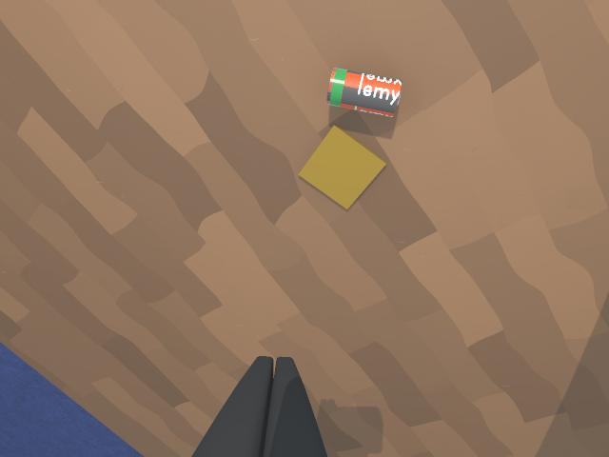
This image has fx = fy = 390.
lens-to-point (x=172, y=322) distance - 46.0 centimetres
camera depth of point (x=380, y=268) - 37.2 centimetres
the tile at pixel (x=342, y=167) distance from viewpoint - 32.6 centimetres
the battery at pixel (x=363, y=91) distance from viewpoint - 27.4 centimetres
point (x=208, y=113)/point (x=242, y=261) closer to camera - point (x=208, y=113)
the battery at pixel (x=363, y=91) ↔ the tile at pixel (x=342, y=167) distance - 6.9 centimetres
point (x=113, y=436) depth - 228.7 centimetres
